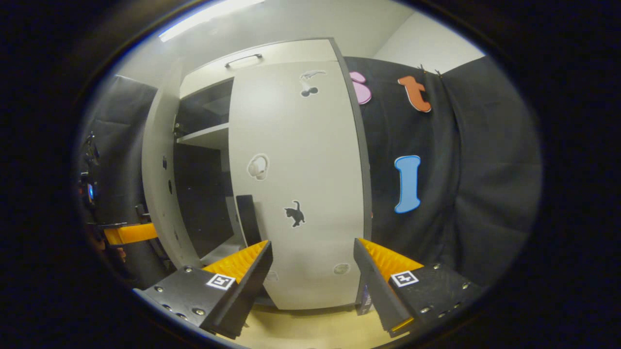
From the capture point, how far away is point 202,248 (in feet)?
1.24

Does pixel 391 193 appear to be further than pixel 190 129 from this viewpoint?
Yes

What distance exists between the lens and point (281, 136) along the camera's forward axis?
28.7cm

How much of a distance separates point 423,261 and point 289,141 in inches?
40.53

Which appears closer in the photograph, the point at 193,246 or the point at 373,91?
the point at 193,246

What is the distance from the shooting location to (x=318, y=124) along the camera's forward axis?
11.25 inches

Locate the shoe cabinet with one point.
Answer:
(253,53)

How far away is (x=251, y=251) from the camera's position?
0.392ft

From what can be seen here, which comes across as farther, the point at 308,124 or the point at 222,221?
the point at 222,221

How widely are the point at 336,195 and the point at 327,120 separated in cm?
16.6

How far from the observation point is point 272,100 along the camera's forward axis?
283 millimetres

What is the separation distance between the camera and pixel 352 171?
29.2 centimetres

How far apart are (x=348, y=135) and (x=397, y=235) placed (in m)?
0.64

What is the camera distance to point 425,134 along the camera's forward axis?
584mm

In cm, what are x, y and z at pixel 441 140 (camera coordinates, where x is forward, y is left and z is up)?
(56.7, -65.5, 21.7)

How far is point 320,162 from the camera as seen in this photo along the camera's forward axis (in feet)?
0.95

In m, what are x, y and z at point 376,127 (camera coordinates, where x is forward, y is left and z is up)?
(0.600, -0.278, 0.249)

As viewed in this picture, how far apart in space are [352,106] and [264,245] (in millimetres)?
314
